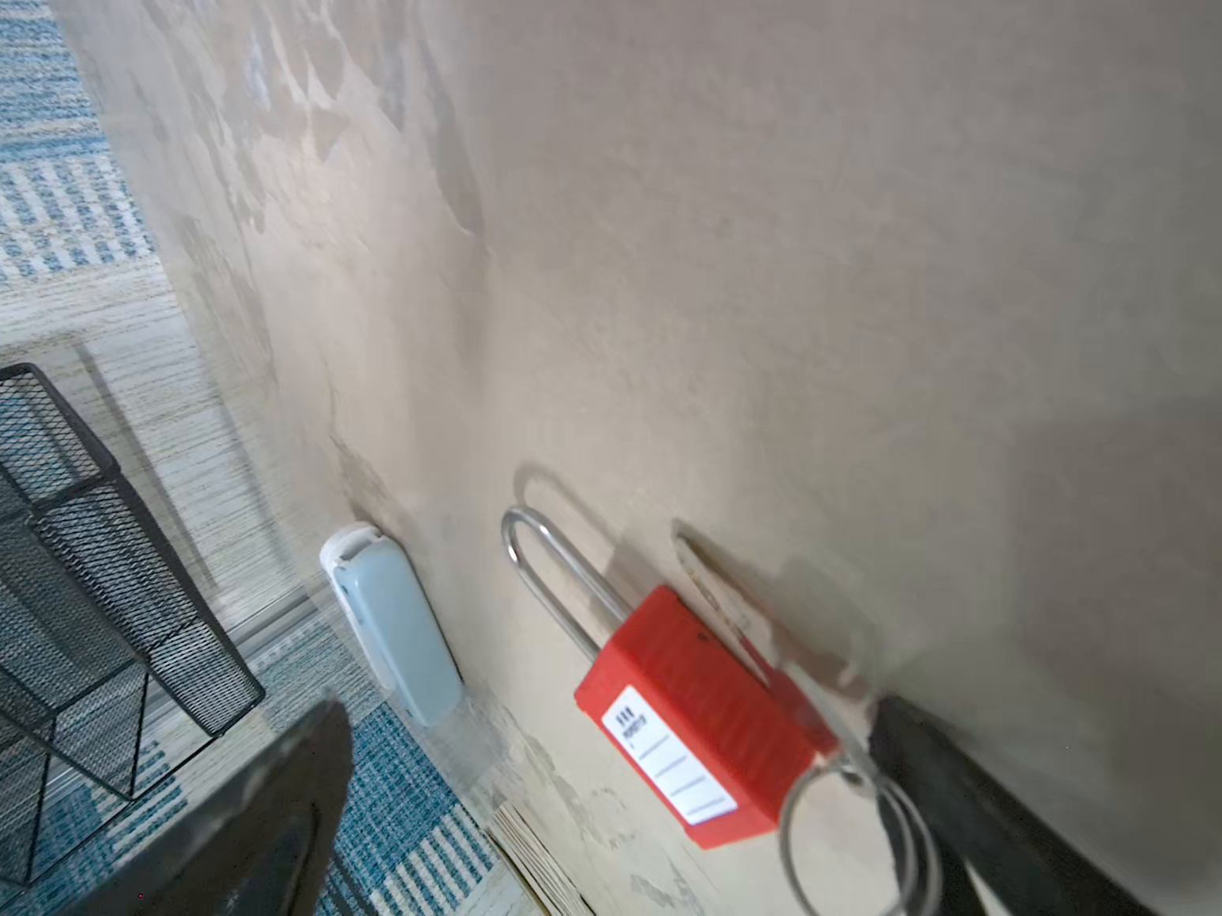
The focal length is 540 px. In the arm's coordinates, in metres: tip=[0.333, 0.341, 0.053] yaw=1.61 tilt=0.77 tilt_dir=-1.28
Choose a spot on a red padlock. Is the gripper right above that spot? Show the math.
Red padlock: at (692, 719)
Going straight down, the gripper lands at: (718, 607)
Offset right in the image ≈ 0.007 m (measured parallel to the ground, though from here the point appears left of the landing spot)
Offset up in the image ≈ -0.010 m
Image right, in the arm's axes = (cos(yaw), sin(yaw)) = (cos(1.61), sin(1.61)) = (-0.039, 0.999)
Image up, in the arm's axes = (-sin(yaw), cos(yaw)) = (-0.999, -0.039)
Move = offset right × image right + offset up × image up = 0.007 × (-0.039, 0.999) + (-0.010) × (-0.999, -0.039) = (0.010, 0.007) m
New position = tip + move = (0.333, 0.341) + (0.010, 0.007) = (0.343, 0.348) m
Distance to move = √(0.010² + 0.007²) = 0.012 m
Lined up (within 0.02 m)? 0.012 < 0.02, so yes
